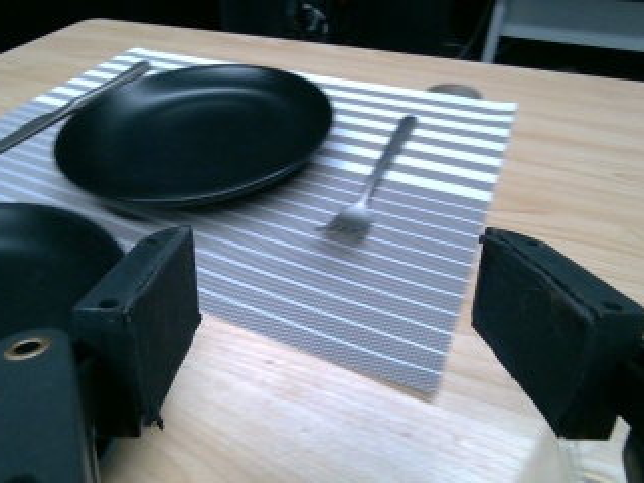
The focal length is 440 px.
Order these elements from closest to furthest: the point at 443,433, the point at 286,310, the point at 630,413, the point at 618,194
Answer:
the point at 630,413, the point at 443,433, the point at 286,310, the point at 618,194

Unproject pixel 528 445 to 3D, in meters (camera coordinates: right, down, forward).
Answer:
(0.083, 0.082, 0.179)

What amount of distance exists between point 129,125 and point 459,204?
0.27m

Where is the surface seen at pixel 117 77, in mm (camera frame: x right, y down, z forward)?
(-215, -173, 447)

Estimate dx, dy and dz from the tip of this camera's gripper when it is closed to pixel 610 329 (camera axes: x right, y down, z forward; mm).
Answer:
(41, 7, -43)

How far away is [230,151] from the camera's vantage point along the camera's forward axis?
1.081 feet

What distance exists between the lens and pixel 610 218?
0.918 feet

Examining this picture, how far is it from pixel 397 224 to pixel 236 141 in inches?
5.75

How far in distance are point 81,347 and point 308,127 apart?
0.952 ft

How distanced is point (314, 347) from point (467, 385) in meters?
0.07

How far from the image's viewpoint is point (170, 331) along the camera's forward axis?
82mm

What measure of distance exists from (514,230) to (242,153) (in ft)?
0.64

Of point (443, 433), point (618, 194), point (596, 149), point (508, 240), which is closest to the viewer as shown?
point (508, 240)

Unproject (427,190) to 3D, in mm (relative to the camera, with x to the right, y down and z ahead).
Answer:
(72, -35, 304)

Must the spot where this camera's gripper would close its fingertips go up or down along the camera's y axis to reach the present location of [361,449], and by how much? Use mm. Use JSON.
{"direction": "down", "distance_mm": 78}

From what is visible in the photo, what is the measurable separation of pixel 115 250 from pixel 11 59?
0.47 meters

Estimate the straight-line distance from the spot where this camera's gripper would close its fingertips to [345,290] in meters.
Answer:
0.13

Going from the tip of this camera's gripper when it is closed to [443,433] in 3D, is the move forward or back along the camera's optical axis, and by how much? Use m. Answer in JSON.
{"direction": "forward", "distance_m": 0.070}

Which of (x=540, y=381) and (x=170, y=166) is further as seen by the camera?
(x=170, y=166)

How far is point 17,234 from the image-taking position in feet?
0.78

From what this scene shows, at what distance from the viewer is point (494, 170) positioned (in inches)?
12.58

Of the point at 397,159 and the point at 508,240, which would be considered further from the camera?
the point at 397,159

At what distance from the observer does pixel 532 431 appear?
0.18m

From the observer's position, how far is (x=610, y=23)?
1462 millimetres

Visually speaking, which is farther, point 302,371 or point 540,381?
point 302,371

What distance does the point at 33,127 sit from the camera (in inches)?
15.01

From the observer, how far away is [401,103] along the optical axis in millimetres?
399
